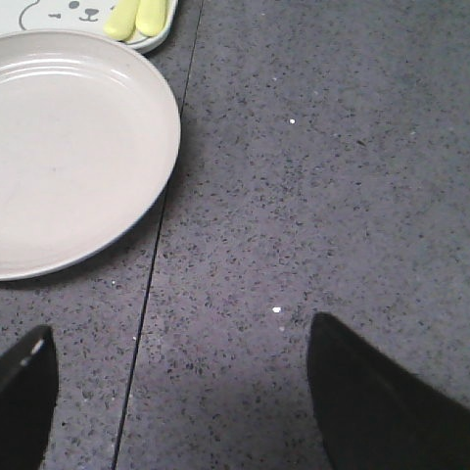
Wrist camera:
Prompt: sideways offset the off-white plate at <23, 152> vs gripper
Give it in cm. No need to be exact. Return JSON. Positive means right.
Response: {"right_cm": -11}

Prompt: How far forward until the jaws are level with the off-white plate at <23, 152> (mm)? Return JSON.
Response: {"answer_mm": 227}

